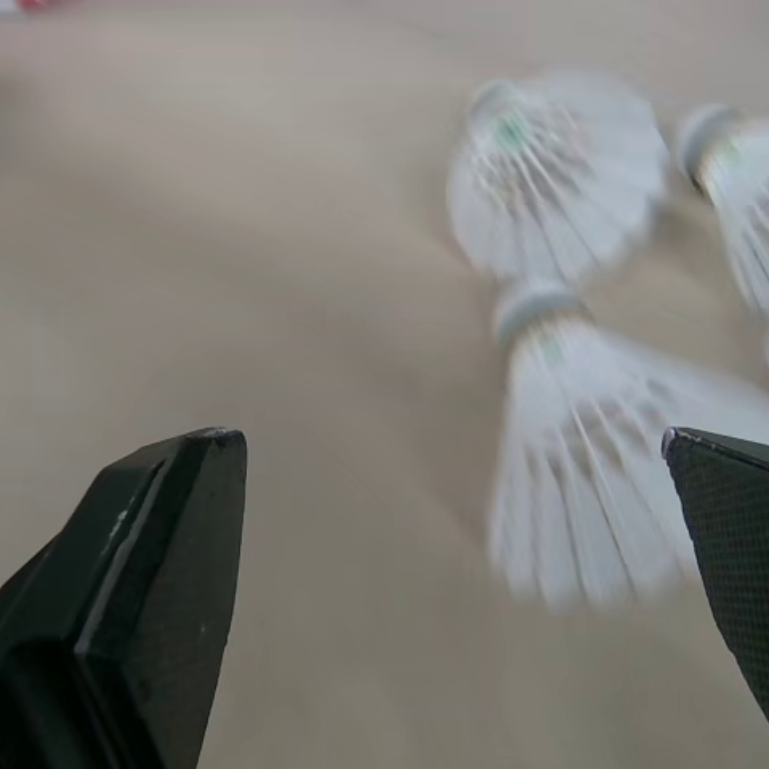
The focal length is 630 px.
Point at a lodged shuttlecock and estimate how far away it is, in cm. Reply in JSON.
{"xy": [559, 167], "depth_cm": 20.3}
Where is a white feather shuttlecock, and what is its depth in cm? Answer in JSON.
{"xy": [588, 529], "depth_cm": 14.6}
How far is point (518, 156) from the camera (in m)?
0.209
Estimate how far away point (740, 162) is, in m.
0.201
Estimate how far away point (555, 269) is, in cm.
19.5
